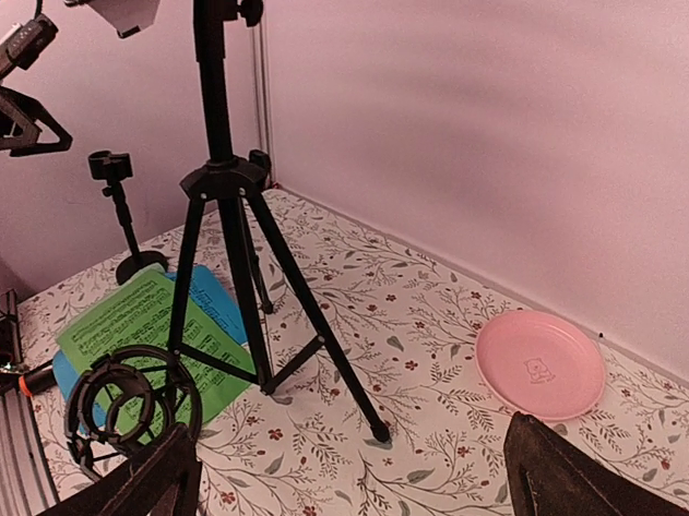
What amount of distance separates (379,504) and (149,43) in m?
0.90

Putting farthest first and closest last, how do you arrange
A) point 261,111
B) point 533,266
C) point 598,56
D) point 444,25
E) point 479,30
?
point 261,111 > point 533,266 > point 444,25 > point 479,30 > point 598,56

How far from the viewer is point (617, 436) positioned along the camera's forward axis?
35.2cm

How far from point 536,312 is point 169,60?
0.88m

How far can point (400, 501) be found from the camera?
0.33m

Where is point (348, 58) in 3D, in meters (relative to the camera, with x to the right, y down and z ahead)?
(0.008, -0.394, 0.663)

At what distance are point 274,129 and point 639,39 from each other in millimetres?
827

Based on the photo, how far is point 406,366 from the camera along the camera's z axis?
1.585 ft

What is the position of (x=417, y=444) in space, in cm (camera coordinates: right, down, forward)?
(8.3, 21.3, 38.4)

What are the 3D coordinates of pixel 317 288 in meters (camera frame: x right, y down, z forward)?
(-0.046, 0.051, 0.621)

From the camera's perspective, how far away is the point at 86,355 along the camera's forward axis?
0.42 metres

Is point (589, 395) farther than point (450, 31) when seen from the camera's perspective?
No

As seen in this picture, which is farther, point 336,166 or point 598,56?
point 336,166

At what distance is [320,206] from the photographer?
2.863 feet

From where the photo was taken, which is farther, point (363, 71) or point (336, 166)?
point (336, 166)

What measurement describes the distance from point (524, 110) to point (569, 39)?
0.431ft

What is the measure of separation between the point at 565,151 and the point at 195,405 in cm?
54.6

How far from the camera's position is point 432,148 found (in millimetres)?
625

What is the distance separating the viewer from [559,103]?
0.44 meters

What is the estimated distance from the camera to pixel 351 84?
0.69 m

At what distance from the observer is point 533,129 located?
0.48 meters

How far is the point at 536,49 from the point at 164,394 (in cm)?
58.5

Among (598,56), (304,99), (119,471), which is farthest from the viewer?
(304,99)
